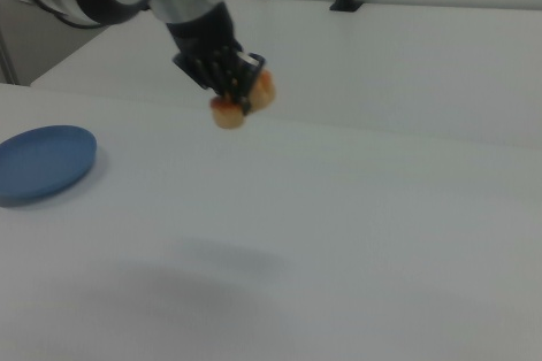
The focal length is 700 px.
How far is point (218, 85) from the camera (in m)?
0.893
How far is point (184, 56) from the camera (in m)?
0.891
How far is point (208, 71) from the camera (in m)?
0.872
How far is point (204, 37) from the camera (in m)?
0.799
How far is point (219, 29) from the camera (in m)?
0.803
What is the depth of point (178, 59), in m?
0.889
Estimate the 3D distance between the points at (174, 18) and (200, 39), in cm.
4.2
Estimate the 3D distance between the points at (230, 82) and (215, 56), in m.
0.041
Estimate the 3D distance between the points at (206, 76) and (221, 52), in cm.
5.5
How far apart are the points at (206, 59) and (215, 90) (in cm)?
5.5
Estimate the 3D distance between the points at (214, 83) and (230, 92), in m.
0.024
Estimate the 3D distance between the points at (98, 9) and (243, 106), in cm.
28.6
